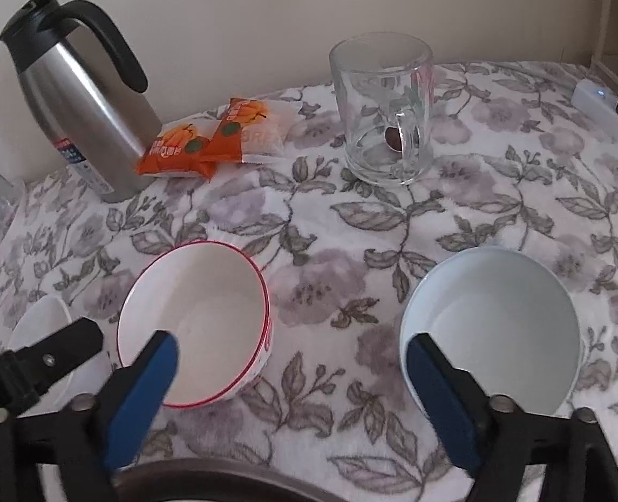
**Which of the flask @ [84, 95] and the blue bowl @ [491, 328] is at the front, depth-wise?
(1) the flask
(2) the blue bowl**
(2)

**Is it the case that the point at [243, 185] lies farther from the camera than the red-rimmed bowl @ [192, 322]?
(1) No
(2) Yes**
(2)

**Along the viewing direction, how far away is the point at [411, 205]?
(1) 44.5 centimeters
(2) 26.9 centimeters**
(2)

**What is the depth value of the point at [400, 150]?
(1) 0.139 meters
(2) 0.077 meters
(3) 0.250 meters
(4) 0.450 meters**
(3)

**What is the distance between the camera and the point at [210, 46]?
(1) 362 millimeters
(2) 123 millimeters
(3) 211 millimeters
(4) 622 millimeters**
(1)

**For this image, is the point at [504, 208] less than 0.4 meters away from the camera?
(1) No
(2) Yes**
(2)

